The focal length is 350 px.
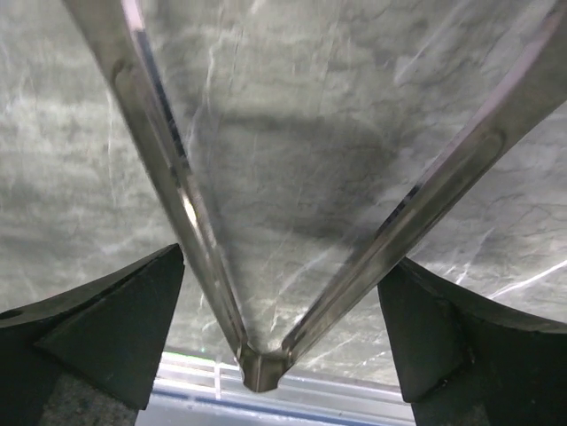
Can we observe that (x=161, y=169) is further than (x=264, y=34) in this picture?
Yes

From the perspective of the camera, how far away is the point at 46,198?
149 millimetres

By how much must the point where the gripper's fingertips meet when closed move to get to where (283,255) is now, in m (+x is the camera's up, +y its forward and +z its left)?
(-0.001, 0.008, -0.002)

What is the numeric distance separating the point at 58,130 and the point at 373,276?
0.132m

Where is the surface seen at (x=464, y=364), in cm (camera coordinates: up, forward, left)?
(-3.3, 7.3, -3.7)

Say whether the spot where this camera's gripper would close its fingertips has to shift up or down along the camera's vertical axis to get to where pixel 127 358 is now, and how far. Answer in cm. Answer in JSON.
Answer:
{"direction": "down", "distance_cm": 2.5}

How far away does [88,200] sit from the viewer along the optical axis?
5.79 inches

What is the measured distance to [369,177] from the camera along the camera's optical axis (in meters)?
0.124

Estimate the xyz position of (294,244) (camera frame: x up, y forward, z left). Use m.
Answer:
(-0.015, 0.151, -0.002)

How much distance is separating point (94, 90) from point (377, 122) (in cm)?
9.3

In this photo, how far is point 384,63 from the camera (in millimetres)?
98

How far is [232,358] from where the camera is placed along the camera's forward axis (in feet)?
0.762

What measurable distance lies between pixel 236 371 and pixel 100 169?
0.566 feet

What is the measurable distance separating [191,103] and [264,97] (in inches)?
0.96

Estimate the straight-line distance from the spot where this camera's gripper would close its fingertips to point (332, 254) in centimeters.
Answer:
2.4

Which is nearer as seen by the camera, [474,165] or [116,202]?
[474,165]

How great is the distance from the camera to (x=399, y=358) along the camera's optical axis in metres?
0.117

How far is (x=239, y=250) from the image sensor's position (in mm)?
158

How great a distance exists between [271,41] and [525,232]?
4.61 inches

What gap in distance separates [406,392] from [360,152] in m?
0.079

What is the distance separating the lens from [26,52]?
0.107 m

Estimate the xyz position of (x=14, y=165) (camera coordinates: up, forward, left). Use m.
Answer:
(0.018, 0.139, 0.111)

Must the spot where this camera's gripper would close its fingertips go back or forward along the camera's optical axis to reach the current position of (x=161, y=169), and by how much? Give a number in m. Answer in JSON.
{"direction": "back", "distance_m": 0.027}

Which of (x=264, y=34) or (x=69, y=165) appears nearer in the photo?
(x=264, y=34)

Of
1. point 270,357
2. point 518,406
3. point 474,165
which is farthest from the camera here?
point 270,357

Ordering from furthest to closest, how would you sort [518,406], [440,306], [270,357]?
[270,357] → [440,306] → [518,406]

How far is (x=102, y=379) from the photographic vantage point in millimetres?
88
